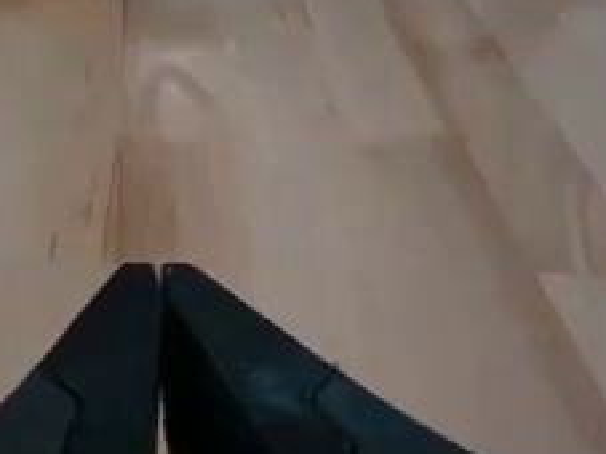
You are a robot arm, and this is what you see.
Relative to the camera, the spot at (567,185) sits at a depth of 356 millimetres.
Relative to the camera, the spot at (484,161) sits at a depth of 357 millimetres.
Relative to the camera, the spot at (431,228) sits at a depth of 315 millimetres.
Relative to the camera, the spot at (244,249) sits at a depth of 282 millimetres.
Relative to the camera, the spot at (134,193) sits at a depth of 290 millimetres.
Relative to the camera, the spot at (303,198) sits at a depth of 310 millimetres.
